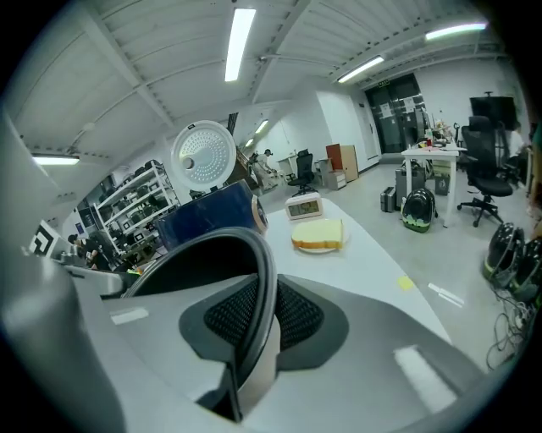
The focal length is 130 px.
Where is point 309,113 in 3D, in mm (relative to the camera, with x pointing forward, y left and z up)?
(2750, -1044, 2559)

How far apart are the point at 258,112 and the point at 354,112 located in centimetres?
301.7

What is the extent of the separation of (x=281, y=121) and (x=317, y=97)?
5.559 feet

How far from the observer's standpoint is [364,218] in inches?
57.90

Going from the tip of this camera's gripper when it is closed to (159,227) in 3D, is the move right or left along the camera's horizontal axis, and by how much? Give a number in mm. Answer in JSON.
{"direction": "left", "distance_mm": 236}

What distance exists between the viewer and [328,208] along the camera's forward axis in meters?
0.479

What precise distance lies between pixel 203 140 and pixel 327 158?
3.113 m

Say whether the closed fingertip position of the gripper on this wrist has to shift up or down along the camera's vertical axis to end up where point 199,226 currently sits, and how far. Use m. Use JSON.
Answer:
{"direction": "up", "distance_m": 0.027}

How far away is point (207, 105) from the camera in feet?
7.605

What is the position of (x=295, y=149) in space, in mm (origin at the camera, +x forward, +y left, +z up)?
(3925, -857, 2089)

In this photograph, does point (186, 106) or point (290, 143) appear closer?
point (186, 106)

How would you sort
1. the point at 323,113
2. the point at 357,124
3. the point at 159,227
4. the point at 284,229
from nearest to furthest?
the point at 159,227
the point at 284,229
the point at 323,113
the point at 357,124

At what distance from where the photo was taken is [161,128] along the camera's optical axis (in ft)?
7.083

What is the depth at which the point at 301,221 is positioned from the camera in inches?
18.28

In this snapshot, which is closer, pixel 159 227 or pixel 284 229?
pixel 159 227

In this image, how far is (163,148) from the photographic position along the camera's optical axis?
7.611 ft

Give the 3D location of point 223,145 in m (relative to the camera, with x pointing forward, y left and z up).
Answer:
(0.428, 0.166, 0.250)

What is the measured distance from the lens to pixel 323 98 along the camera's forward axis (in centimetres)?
234.4

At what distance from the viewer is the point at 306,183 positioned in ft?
9.525

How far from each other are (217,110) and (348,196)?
3545 millimetres

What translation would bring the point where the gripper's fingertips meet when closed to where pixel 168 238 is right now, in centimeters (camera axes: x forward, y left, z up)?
(12.1, 20.6, -0.1)

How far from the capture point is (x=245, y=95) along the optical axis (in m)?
2.508

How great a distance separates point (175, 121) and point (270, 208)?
123.99 inches

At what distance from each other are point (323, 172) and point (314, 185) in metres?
0.490

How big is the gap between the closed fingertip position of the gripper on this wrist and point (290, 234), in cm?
30.8

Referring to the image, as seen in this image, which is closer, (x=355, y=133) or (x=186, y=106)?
(x=186, y=106)

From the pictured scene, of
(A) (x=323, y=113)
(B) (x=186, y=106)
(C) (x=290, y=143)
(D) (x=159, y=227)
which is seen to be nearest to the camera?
(D) (x=159, y=227)
